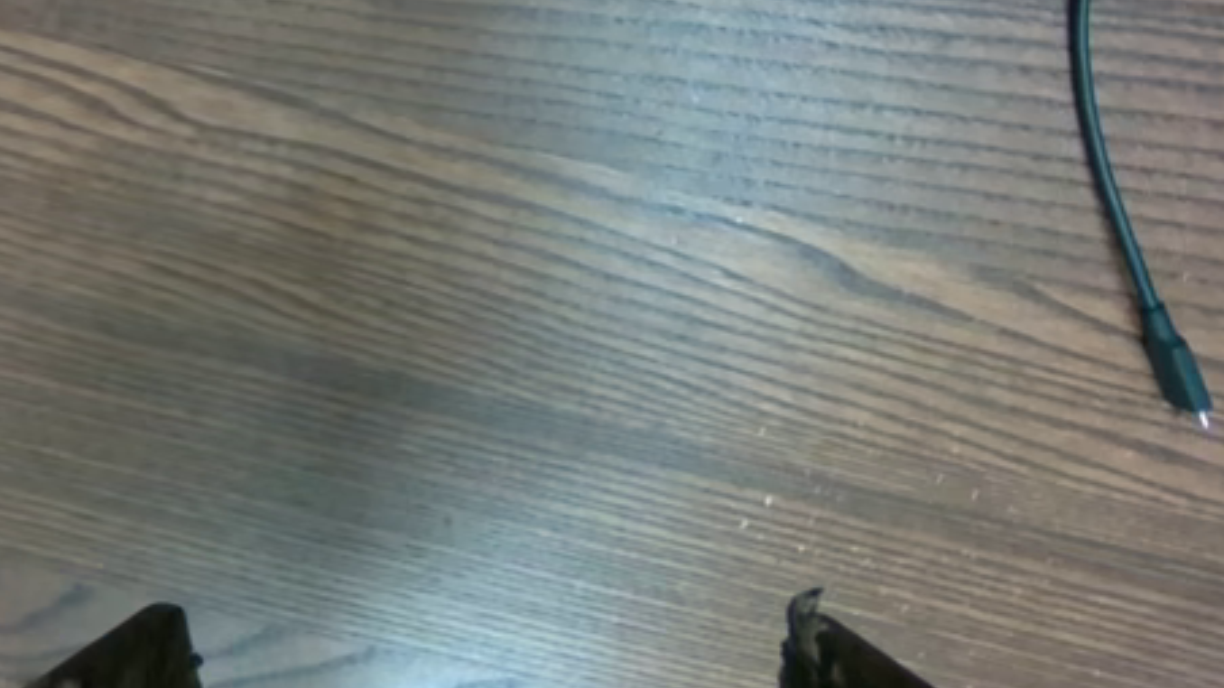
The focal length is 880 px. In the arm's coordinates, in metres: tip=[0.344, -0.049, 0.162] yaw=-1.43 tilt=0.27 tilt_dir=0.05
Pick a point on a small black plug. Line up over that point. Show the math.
Small black plug: pixel (1171, 353)
Where the gripper would land: (477, 348)
Error right in the picture ≈ 0.209 m
Error up in the picture ≈ 0.000 m
Picture right, in the arm's axes = (cos(yaw), sin(yaw)) = (cos(-1.43), sin(-1.43)) = (0.140, -0.990)
Picture up, in the arm's axes = (-sin(yaw), cos(yaw)) = (0.990, 0.140)
Move = error right × picture right + error up × picture up = 0.209 × (0.140, -0.990) + 0.000 × (0.990, 0.140) = (0.029, -0.207) m
Target = tip + move = (0.344, -0.049) + (0.029, -0.207) = (0.373, -0.256) m
Distance to move = √(0.029² + (-0.207)²) = 0.209 m
Lined up before the move (within 0.02 m)? 0.209 ≥ 0.02, so no
